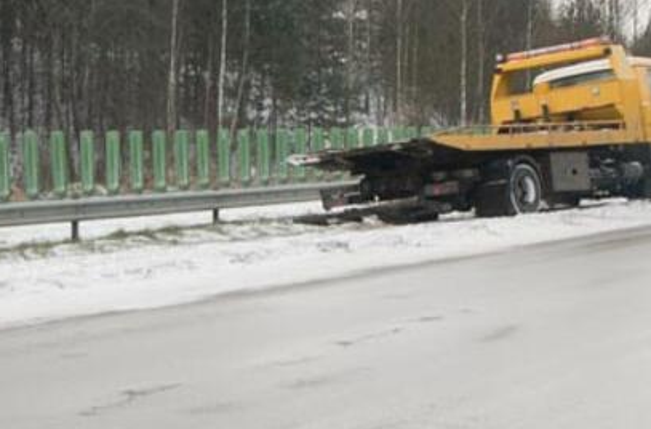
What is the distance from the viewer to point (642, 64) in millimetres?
24413

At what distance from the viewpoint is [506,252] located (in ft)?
54.5

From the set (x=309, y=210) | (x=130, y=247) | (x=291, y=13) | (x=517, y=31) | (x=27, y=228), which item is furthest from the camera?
(x=517, y=31)

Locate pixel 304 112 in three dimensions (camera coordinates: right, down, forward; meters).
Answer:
(-1.03, -5.04, 62.89)

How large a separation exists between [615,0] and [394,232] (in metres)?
49.4

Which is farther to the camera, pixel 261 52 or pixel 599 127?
pixel 261 52

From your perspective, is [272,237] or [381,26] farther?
[381,26]

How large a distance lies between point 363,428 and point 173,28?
35.8 m

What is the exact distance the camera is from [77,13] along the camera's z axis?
4378 centimetres

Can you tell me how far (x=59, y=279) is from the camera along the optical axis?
13593 millimetres

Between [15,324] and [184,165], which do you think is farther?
[184,165]

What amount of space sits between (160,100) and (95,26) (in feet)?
32.8

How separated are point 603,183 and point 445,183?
446 cm

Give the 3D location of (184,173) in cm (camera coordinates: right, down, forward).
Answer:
(-261, -76, 2343)

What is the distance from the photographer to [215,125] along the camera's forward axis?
191 feet

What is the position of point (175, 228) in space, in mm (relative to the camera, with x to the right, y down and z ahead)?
(-2444, 221, 20506)

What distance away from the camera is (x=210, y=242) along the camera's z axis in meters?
18.3

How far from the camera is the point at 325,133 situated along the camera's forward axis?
92.3 ft

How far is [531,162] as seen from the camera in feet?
74.9

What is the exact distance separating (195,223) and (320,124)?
133ft

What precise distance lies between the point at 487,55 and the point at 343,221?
145ft

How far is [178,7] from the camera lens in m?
43.9

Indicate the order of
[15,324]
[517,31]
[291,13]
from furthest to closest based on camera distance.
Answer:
[517,31] → [291,13] → [15,324]
